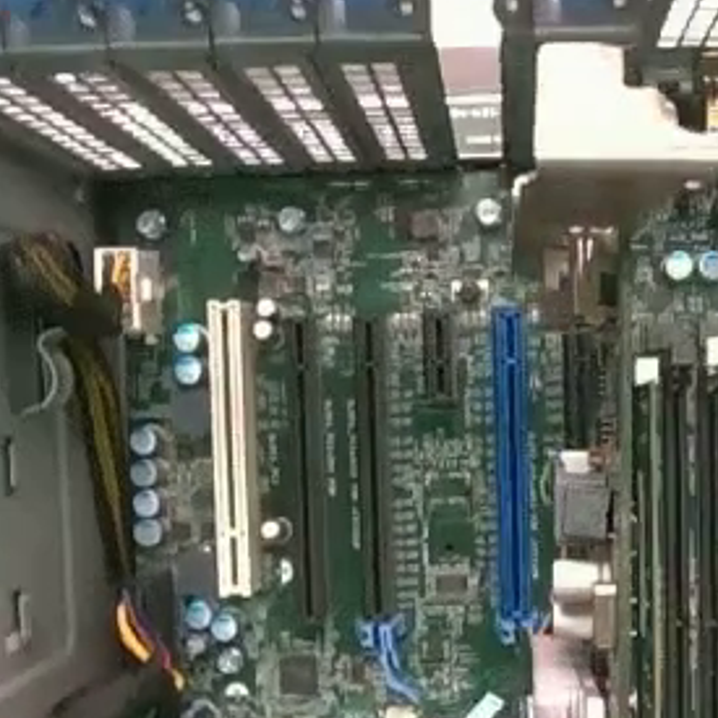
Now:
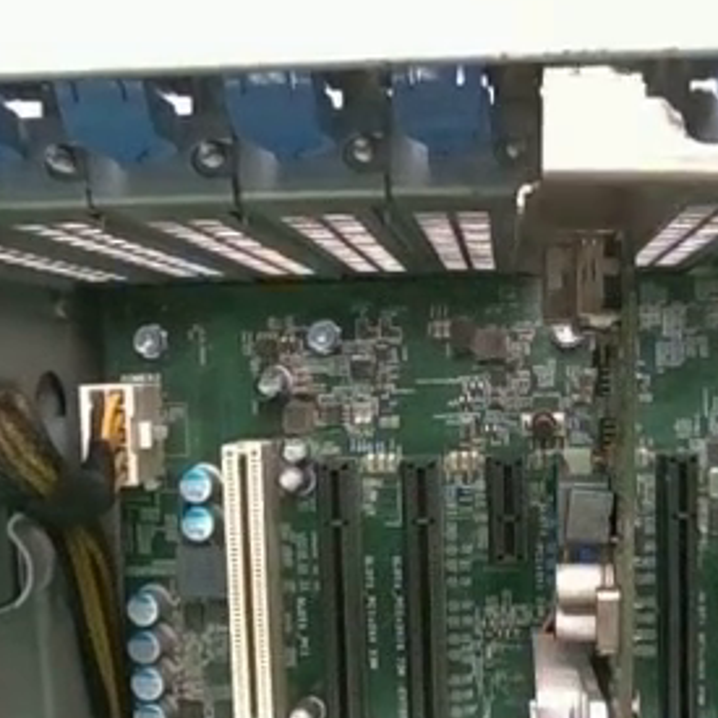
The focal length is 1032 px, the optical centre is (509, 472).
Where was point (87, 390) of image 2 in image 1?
[100, 252]
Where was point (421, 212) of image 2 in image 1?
[345, 64]
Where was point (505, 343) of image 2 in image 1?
[437, 224]
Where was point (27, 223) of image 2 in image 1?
[61, 71]
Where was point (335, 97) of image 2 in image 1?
out of view
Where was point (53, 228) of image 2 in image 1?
[80, 81]
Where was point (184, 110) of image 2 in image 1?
out of view
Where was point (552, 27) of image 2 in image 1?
out of view
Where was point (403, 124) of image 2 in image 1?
out of view
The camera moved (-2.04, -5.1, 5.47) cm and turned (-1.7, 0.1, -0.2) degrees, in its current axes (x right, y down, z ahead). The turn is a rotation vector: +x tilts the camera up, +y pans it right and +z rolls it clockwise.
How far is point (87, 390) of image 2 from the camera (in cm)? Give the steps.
Match in image 1: (100, 252)
Lens distortion: small
With the camera's turn undone = (100, 252) rotated by (1.7, -0.1, 0.2) degrees = (96, 218)
Shift in y = 218 - 390 = -172 px
Pixels from centre = 218 - 472 = -254 px
Depth = (focal length · move down - pixels from centre · move ahead) / shift = (1032 · (-5.1) - (-254) · 5.47) / (-172) = (-5263.2 - (-1389.38)) / (-172) = -3873.82 / (-172) = 22.5 cm
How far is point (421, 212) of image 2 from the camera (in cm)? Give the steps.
Match in image 1: (345, 64)
Lens distortion: small
With the camera's turn undone = (345, 64) rotated by (1.7, -0.1, 0.2) degrees = (343, 27)
Shift in y = 27 - 212 = -185 px
Pixels from centre = 27 - 472 = -445 px
Depth = (focal length · move down - pixels from centre · move ahead) / shift = (1032 · (-5.1) - (-445) · 5.47) / (-185) = (-5263.2 - (-2434.15)) / (-185) = -2829.05 / (-185) = 15.3 cm
